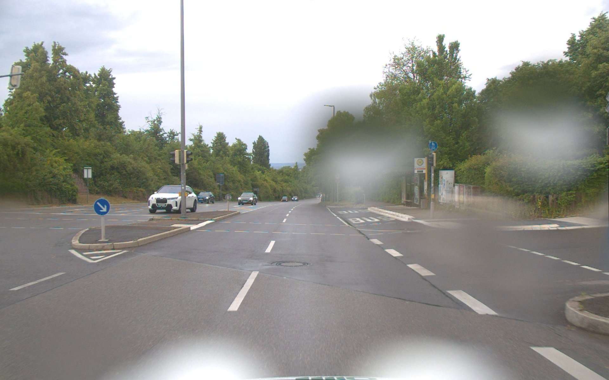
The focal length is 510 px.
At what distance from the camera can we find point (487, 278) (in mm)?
8906

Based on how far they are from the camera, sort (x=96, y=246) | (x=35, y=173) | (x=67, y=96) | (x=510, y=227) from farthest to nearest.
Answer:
(x=67, y=96)
(x=35, y=173)
(x=510, y=227)
(x=96, y=246)

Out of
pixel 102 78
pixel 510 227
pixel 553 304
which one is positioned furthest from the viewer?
pixel 102 78

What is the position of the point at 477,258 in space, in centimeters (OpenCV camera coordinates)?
(371, 150, 1130)

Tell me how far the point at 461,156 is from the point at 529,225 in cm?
1552

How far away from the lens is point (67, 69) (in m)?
45.2

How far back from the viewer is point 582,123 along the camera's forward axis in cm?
2121

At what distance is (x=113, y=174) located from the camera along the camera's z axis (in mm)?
50350

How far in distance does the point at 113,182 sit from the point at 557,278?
47.1 metres

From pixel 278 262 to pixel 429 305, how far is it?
453 centimetres

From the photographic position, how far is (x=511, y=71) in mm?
37410

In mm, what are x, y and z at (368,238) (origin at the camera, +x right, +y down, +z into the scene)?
(1965, 1660, 17128)

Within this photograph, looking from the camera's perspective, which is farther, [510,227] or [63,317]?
[510,227]

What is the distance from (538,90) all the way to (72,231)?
25049mm

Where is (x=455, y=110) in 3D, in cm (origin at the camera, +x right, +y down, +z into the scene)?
(894, -449, 3145)

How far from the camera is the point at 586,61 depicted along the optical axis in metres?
21.5

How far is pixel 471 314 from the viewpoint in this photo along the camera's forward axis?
21.6 ft

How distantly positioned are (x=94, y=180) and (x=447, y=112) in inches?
1337

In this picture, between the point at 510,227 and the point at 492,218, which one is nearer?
the point at 510,227

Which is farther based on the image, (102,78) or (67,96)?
(102,78)

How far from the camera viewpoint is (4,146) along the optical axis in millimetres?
33570

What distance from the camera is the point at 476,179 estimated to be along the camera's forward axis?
2683cm

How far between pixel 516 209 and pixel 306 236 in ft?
29.3
